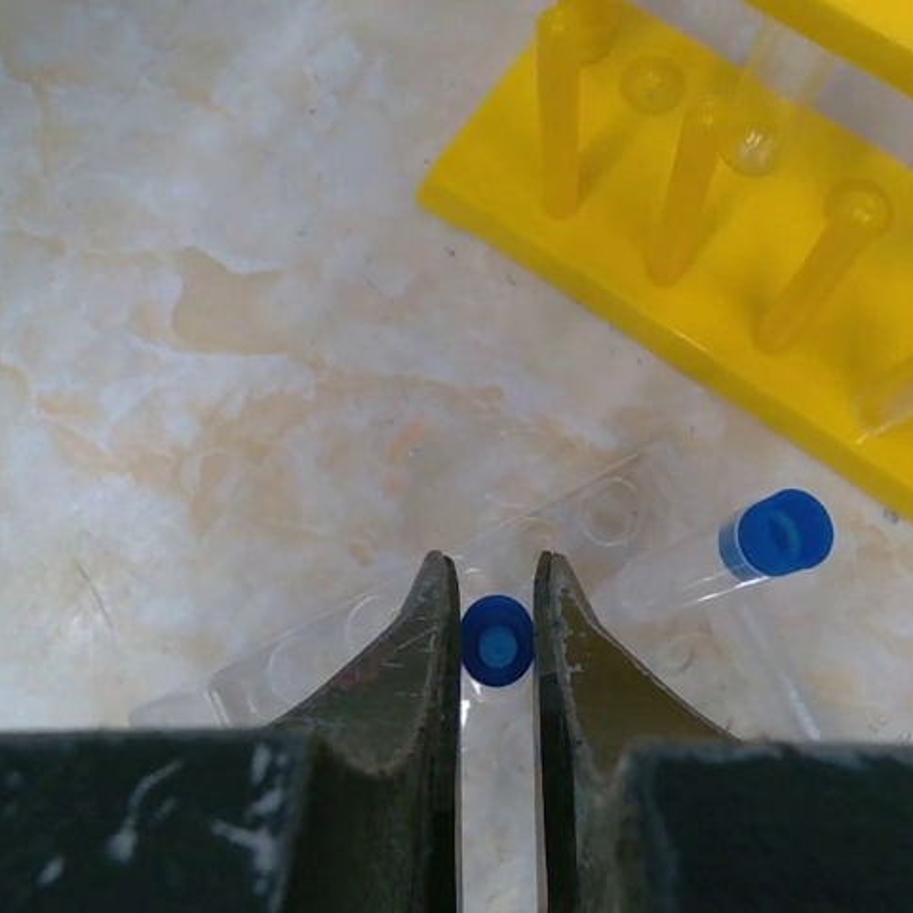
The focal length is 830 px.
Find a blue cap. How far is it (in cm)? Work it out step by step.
Location: (784, 524)
Edge pixels: (741, 556), (826, 513)
Apparent size = √((826 - 741)² + (556 - 513)²) = 95 px
Physical size ≈ 1.5 cm
Distance = focal length · physical size / apparent size = 830 · 1.5 / 95 = 13.1 cm
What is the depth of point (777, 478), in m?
0.214
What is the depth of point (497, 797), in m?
0.202
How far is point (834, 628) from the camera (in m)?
0.207
